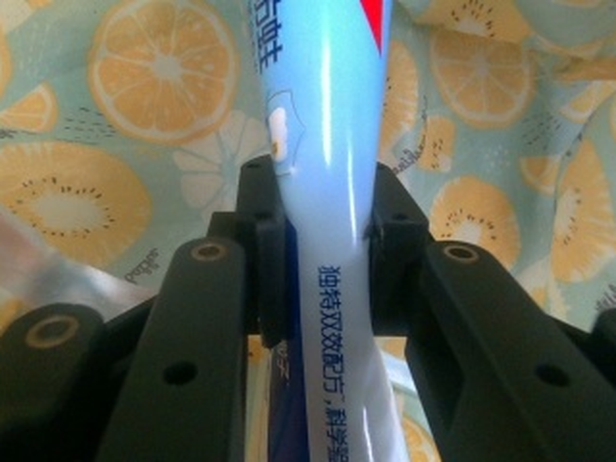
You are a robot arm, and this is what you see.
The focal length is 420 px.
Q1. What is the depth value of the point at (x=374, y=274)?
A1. The estimated depth of the point at (x=374, y=274) from the camera is 3.4in.

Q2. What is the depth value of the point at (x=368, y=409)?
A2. The estimated depth of the point at (x=368, y=409) from the camera is 3.7in.

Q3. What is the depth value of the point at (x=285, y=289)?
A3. The estimated depth of the point at (x=285, y=289) from the camera is 3.5in.

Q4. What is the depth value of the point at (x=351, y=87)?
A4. The estimated depth of the point at (x=351, y=87) from the camera is 3.4in.

